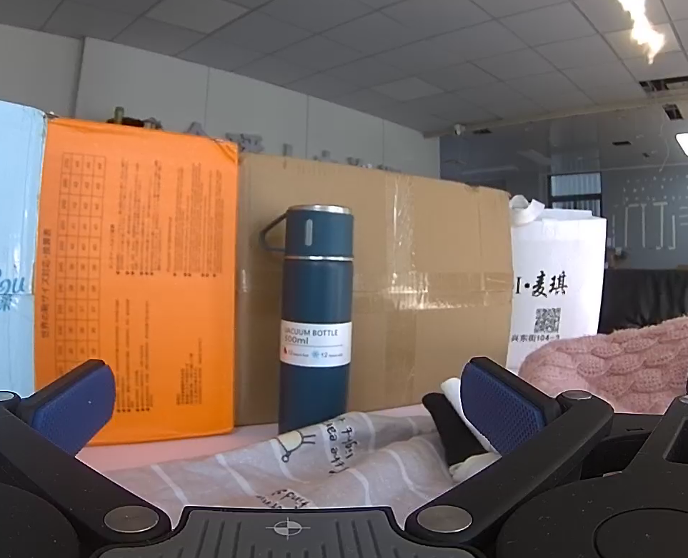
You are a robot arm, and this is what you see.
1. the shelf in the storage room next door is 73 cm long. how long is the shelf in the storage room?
73 cm
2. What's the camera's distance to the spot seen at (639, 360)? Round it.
0.4m
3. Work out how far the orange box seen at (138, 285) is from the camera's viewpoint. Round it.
0.4m
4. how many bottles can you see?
there is one bottle.
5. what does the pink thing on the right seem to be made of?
it looks like it's made of chunky knitted yarn.
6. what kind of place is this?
an indoor room, maybe an office
